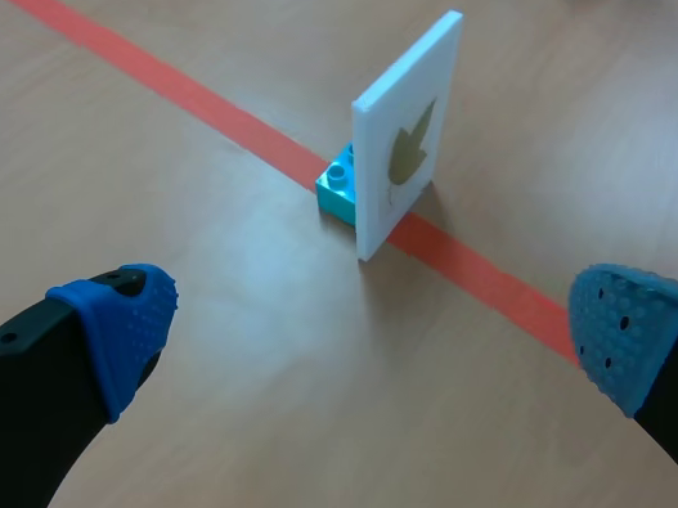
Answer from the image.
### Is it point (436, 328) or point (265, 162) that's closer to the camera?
point (436, 328)

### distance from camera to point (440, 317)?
around 21.8 centimeters

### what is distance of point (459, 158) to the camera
around 25.4 centimeters

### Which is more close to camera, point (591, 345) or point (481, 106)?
point (591, 345)

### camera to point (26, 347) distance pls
around 7.3 centimeters

